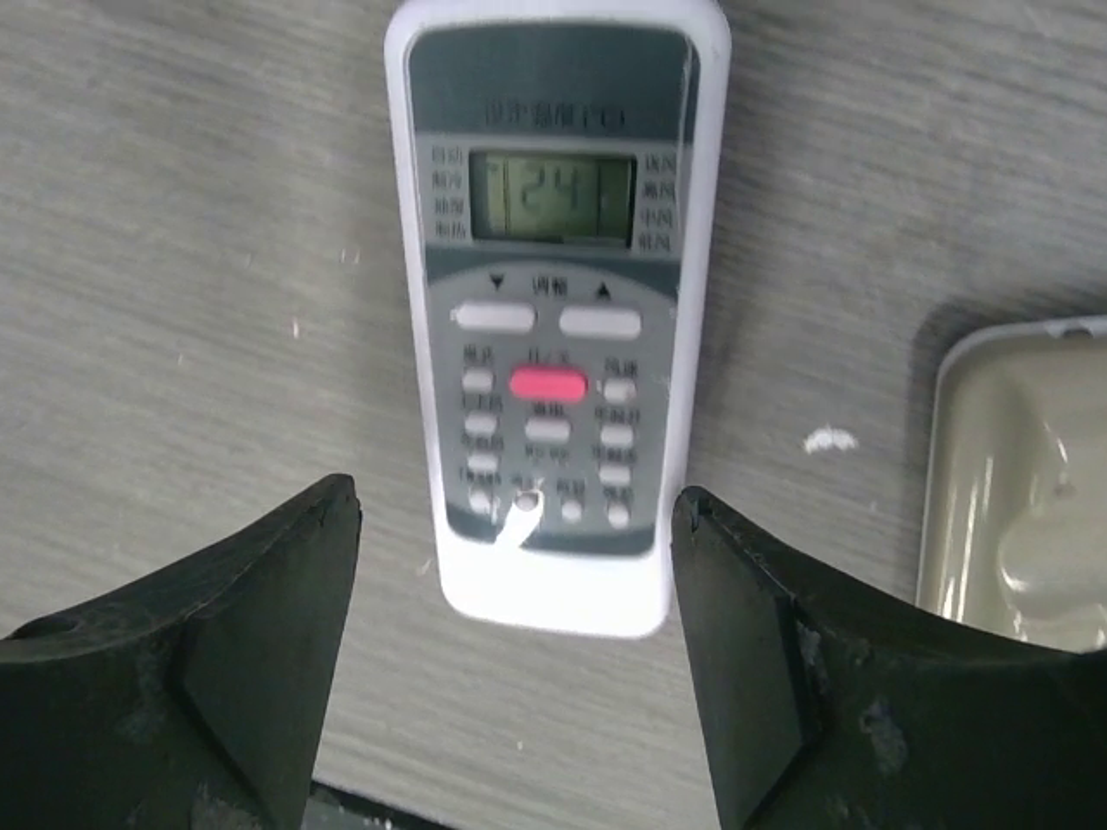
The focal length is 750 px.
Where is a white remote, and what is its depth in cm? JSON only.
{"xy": [556, 94], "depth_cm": 11.6}
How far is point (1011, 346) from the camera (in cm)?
12.6
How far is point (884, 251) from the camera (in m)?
0.14
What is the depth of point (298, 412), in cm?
18.0
